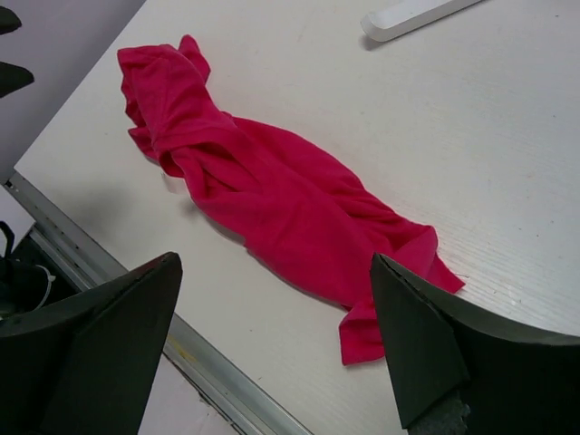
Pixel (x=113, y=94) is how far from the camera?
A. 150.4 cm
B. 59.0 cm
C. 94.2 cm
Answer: B
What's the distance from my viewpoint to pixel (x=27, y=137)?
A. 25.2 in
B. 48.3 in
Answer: A
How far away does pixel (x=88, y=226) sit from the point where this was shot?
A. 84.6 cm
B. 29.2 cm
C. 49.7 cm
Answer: C
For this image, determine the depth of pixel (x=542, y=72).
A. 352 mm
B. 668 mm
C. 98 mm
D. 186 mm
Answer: A
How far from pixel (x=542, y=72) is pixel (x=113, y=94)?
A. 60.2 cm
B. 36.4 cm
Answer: A
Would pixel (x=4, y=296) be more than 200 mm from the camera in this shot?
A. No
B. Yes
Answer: B
